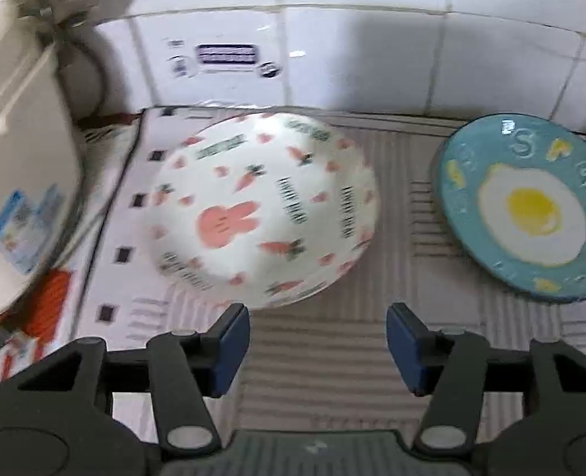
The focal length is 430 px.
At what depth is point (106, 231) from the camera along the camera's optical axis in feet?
1.246

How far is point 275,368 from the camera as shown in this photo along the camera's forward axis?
1.025 feet

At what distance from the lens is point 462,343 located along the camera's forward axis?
93mm

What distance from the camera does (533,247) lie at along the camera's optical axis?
1.061 ft

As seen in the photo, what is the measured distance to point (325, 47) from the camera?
15.14 inches

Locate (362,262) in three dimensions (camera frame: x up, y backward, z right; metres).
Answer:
(-0.021, -0.353, 0.057)

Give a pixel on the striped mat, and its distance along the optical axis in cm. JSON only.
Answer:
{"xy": [337, 376], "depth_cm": 30.6}

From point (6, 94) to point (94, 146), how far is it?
0.582ft

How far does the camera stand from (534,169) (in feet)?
1.195

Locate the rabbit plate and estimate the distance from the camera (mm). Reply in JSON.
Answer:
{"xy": [265, 206], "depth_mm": 381}

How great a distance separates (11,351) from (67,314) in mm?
72

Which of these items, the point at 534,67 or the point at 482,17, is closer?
the point at 482,17

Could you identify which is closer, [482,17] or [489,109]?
[482,17]

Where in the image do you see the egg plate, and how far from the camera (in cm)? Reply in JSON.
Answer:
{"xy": [535, 206], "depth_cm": 34.5}

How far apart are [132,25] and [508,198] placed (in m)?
0.397

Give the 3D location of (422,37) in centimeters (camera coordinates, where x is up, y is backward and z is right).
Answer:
(18.6, -35.9, 11.9)

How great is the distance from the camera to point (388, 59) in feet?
1.270

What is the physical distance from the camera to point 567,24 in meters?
0.311

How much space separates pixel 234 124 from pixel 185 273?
156 millimetres
